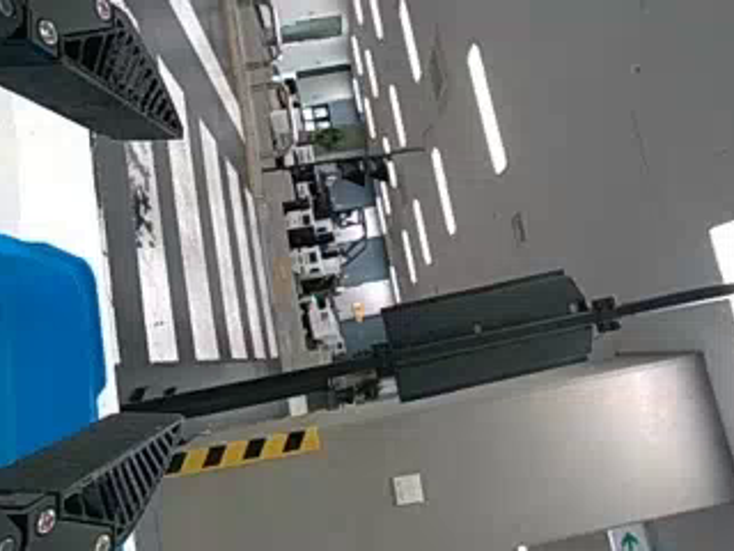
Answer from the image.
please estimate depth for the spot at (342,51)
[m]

8.217 meters.

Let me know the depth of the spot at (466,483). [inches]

90.9 inches.

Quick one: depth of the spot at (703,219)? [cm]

226.5 centimeters.

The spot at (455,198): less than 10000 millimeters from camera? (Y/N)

Y.

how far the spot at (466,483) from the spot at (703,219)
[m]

1.624 meters.

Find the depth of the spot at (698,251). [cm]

233.4 centimeters.

